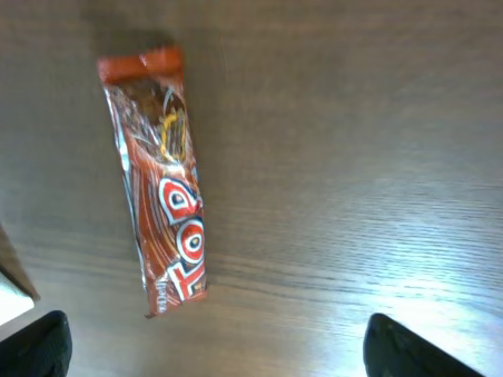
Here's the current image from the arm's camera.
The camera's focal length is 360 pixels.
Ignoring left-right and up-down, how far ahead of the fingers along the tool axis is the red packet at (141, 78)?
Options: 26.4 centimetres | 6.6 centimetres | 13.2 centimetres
13.2 centimetres

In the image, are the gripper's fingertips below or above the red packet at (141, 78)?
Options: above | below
below

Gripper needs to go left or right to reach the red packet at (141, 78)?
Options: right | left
left

